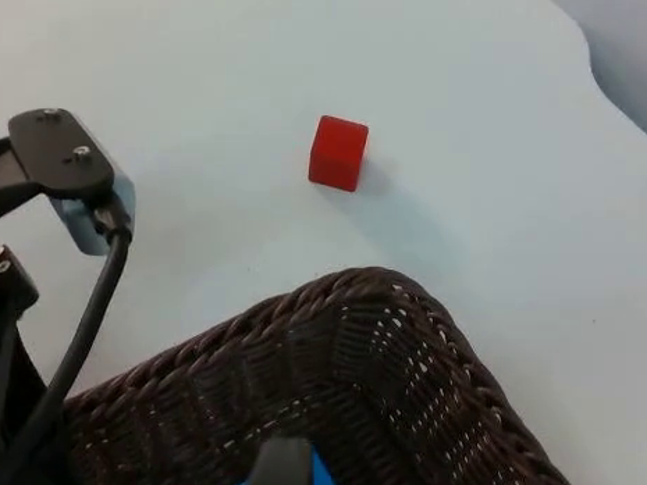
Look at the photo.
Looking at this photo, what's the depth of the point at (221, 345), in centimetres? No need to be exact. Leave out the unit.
37
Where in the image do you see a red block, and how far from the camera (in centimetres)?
(337, 153), 47 cm
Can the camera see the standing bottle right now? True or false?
false
